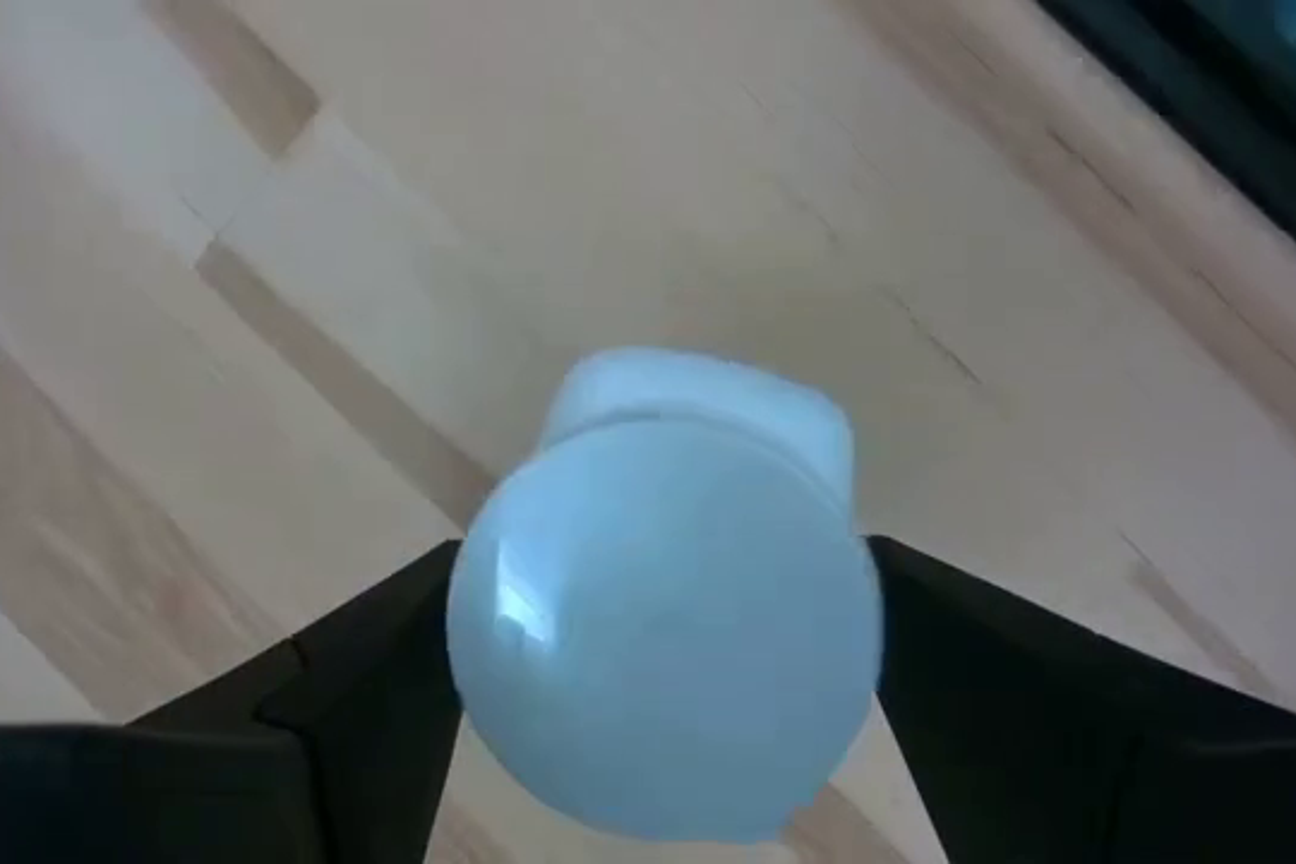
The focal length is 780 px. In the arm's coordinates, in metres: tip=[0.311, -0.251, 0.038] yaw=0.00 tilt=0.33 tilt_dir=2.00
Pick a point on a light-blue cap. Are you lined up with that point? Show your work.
Light-blue cap: at (670, 627)
Going straight down, the gripper lands at: (662, 576)
Error right in the picture ≈ 0.002 m
Error up in the picture ≈ 0.003 m
Picture right, in the arm's axes = (cos(yaw), sin(yaw)) = (cos(0.00), sin(0.00)) = (1.000, 0.000)
Picture up, in the arm's axes = (-sin(yaw), cos(yaw)) = (0.000, 1.000)
Move = error right × picture right + error up × picture up = 0.002 × (1.000, 0.000) + 0.003 × (0.000, 1.000) = (0.002, 0.003) m
Goal = tip + move = (0.311, -0.251) + (0.002, 0.003) = (0.313, -0.248) m
Distance to move = √(0.002² + 0.003²) = 0.004 m
Lined up (within 0.02 m)? 0.004 < 0.02, so yes
